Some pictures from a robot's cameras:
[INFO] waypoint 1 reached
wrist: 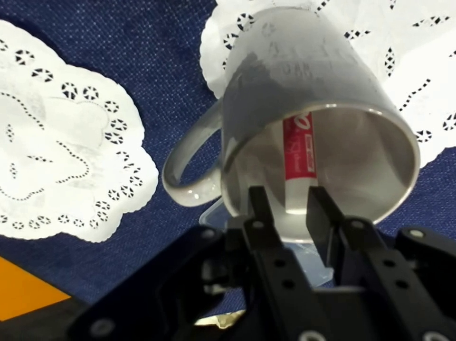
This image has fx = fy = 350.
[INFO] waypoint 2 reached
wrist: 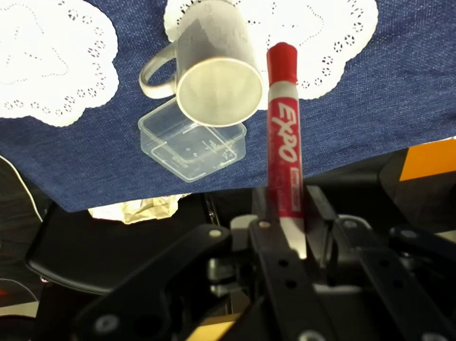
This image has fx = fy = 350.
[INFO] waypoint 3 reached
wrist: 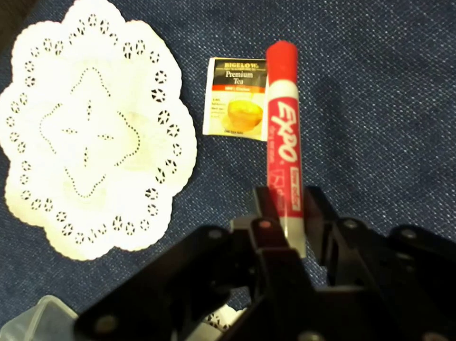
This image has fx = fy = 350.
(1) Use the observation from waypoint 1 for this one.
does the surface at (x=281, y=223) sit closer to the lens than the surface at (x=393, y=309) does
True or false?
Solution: false
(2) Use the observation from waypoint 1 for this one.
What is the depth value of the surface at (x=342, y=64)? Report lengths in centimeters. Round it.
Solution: Close to 15 centimeters.
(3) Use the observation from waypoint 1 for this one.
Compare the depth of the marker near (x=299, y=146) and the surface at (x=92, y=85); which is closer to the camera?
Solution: The marker near (x=299, y=146) is nearer.
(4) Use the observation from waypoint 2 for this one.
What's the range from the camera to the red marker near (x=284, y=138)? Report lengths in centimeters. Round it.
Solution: 18 centimeters.
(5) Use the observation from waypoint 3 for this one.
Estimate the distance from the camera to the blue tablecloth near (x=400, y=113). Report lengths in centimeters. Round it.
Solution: About 24 centimeters from the camera.
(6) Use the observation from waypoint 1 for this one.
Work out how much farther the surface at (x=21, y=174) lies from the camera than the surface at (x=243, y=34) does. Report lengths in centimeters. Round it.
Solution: Looks like 9 centimeters.
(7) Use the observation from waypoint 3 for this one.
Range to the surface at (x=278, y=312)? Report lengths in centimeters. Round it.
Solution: Close to 8 centimeters.
